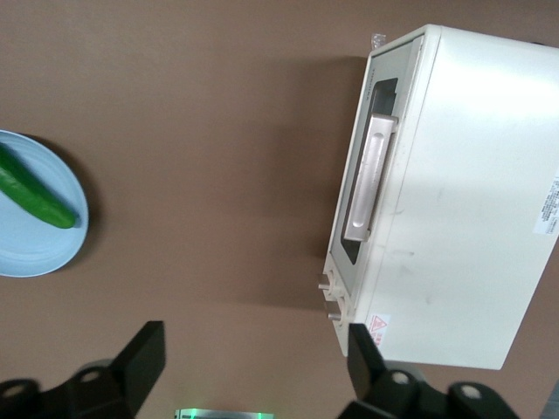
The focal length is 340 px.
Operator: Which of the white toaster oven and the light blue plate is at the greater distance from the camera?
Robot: The light blue plate.
